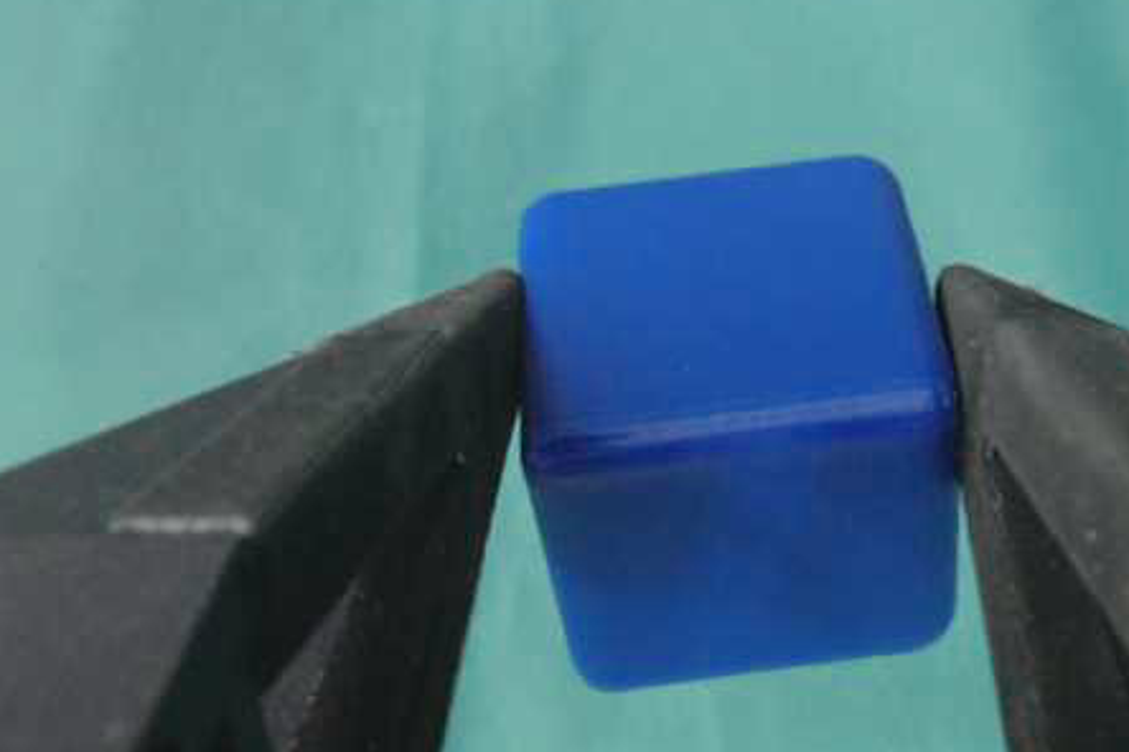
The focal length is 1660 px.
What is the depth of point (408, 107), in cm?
39.8
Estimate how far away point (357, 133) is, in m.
0.395
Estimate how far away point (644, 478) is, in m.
0.141
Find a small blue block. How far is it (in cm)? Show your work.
Position in the image: (741, 412)
Edge pixels: (525, 449), (954, 395)
Apparent size = sqrt((954 - 525)^2 + (449 - 395)^2) = 432 px
True size: about 3.7 cm
Distance from the camera = focal length * true size / apparent size = 1660 * 3.7 / 432 = 14.2 cm
